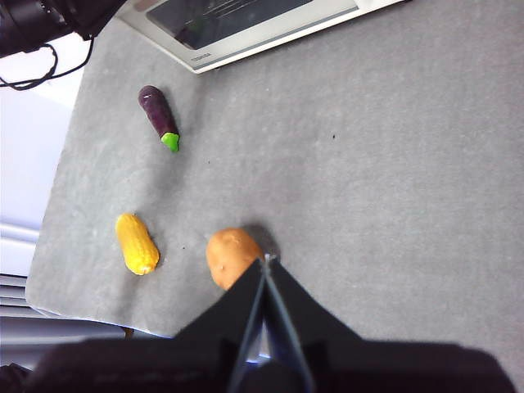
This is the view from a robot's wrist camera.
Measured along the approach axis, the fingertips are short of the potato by 26.6 cm.
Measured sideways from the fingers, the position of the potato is 4.8 cm to the left.
